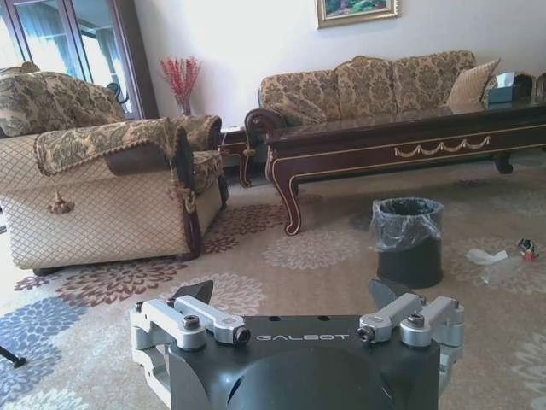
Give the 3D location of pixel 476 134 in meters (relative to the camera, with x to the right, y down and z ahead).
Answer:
(0.963, -0.358, 1.592)

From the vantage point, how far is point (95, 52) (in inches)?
123.37

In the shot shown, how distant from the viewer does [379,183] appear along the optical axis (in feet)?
8.39

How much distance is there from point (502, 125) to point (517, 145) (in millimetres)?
133

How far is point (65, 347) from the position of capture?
1.07 meters

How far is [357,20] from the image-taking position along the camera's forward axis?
3.31 m

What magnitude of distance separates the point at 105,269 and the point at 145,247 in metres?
0.26

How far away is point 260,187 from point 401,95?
5.288 ft

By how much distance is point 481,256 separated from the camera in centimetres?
122.3

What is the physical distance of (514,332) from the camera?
878 millimetres

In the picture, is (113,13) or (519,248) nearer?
(519,248)

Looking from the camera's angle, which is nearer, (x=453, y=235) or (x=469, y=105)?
(x=453, y=235)

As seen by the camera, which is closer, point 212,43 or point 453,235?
point 453,235

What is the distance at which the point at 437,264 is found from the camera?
1134 millimetres

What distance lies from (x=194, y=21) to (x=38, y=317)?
10.178 ft

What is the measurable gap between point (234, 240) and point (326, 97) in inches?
79.07

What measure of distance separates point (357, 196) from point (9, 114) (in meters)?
1.93

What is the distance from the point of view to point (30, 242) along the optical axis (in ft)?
5.14

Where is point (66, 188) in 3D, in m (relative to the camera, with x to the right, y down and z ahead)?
(-0.908, -0.092, 1.459)

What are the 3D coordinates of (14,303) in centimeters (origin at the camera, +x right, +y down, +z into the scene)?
(-110.3, 39.8, 140.9)

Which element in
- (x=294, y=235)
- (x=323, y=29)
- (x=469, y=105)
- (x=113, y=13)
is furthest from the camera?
(x=323, y=29)

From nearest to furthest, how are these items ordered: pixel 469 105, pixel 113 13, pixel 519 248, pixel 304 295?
pixel 304 295
pixel 519 248
pixel 469 105
pixel 113 13

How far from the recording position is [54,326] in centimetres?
120.2
